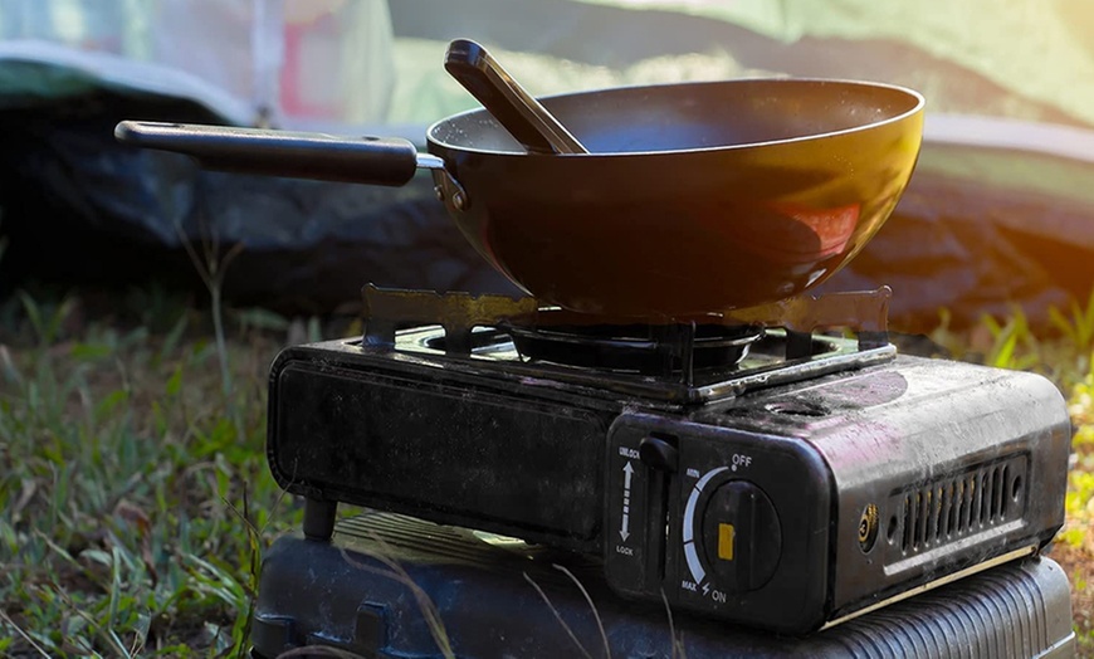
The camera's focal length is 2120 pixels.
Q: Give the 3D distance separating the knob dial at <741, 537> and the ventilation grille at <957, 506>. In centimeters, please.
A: ~13.2cm
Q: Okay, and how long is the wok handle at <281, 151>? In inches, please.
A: ~6.4in
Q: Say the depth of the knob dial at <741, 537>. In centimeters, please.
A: ~105.1cm
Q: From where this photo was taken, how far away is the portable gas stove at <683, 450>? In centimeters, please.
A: ~107.1cm
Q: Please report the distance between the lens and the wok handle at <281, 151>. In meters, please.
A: ~1.131m
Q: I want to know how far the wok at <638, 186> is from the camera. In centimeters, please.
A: ~107.6cm
